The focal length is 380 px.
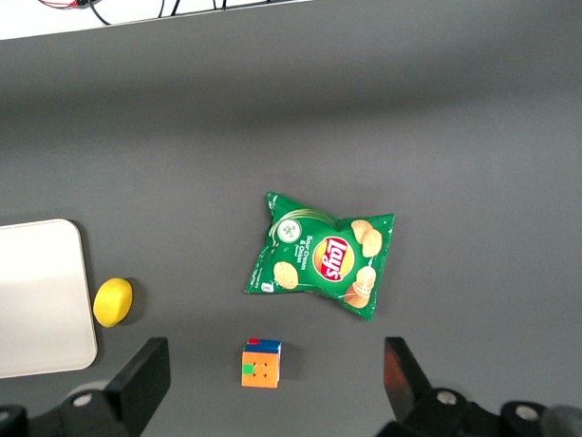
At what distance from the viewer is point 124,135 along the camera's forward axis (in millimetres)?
619

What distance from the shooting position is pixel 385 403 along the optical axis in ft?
2.02

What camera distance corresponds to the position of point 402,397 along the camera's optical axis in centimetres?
11.6

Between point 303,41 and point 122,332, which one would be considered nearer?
point 303,41

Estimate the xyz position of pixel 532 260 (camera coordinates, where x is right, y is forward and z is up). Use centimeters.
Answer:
(36.9, 57.5, -6.5)

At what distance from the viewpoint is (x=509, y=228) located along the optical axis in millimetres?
574

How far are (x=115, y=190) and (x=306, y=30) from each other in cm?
40.0

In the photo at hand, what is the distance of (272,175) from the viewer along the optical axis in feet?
1.97

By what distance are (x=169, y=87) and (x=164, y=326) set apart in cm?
39.1

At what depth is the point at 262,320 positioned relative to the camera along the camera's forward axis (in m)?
0.61

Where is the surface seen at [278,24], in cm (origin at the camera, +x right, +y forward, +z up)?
(-1.9, 58.9, 30.4)

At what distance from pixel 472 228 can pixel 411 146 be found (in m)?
0.16

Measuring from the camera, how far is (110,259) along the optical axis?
63.6 centimetres

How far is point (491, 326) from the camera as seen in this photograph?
58.4 cm

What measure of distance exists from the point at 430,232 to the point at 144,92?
0.51 m

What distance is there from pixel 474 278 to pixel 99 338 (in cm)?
62.1

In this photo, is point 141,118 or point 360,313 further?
point 141,118

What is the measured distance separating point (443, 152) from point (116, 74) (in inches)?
21.08

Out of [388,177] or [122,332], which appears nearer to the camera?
[388,177]

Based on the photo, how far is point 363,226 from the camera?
55.1 centimetres

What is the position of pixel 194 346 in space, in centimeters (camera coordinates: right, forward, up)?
(-16.0, 63.0, -21.1)
